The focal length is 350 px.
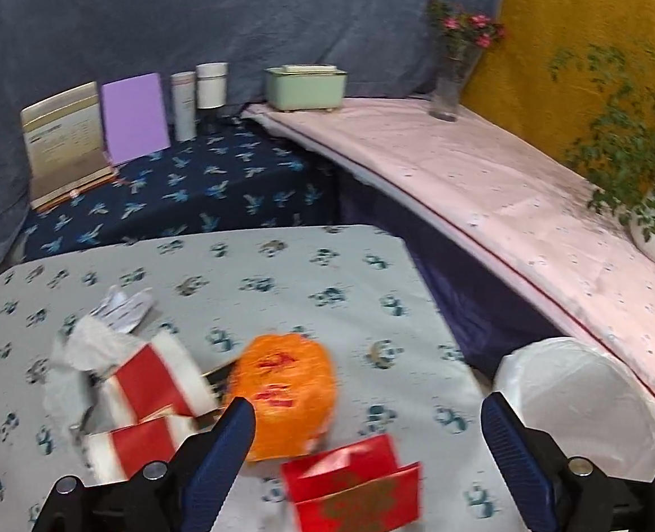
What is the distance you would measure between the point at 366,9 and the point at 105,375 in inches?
43.06

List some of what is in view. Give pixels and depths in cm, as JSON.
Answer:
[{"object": "red envelope", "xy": [356, 493], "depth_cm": 18.1}, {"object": "counter", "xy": [275, 276], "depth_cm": 40.2}]

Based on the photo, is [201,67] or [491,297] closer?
[491,297]

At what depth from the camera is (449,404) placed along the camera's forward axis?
0.927ft

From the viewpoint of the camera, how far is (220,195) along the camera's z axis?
651 mm

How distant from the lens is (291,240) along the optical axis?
463 millimetres

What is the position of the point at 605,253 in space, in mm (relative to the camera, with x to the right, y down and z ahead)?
(493, -37, 478)

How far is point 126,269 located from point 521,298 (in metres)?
0.523

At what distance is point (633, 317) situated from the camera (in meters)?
0.350

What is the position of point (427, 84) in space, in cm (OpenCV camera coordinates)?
(34.7, -68.3, 112.8)

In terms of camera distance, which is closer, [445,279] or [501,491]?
[501,491]

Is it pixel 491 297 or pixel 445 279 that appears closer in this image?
pixel 491 297

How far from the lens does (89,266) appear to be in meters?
0.405

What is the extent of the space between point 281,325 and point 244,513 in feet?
0.613

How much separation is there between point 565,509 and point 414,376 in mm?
264

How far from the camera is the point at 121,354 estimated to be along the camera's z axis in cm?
27.6

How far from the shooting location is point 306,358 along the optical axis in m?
0.278

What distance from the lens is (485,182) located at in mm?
621
